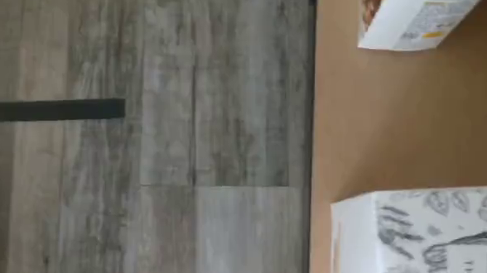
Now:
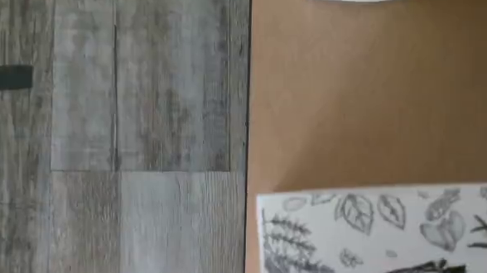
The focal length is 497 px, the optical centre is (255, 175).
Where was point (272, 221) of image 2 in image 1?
[382, 207]
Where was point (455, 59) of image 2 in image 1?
[480, 97]
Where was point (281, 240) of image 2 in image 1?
[389, 219]
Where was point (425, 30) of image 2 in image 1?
[455, 73]
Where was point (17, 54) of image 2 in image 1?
[112, 89]
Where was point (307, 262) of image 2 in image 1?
[407, 233]
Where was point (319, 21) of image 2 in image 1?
[370, 65]
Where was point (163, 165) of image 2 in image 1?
[232, 180]
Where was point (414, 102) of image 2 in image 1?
[447, 131]
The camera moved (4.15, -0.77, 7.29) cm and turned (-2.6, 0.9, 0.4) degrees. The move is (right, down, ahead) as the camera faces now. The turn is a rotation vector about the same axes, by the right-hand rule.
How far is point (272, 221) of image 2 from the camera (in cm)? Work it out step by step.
Match in image 1: (382, 207)
Lens distortion: small
With the camera's turn undone = (382, 207) rotated by (2.6, -0.9, -0.4) degrees = (374, 183)
Parallax in x = 374 − 272 = 102 px
Pixels from centre = 374 − 255 = 119 px
Depth = (focal length × move right − pixels from centre × move ahead) / parallax = (497 × 4.15 − 119 × 7.29) / 102 = (2062.55 − 867.51) / 102 = 1195.04 / 102 = 11.7 cm
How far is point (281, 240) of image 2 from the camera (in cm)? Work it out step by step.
Match in image 1: (389, 219)
Lens distortion: small
With the camera's turn undone = (389, 219) rotated by (2.6, -0.9, -0.4) degrees = (381, 195)
Parallax in x = 381 − 281 = 100 px
Pixels from centre = 381 − 255 = 126 px
Depth = (focal length × move right − pixels from centre × move ahead) / parallax = (497 × 4.15 − 126 × 7.29) / 100 = (2062.55 − 918.54) / 100 = 1144.01 / 100 = 11.4 cm
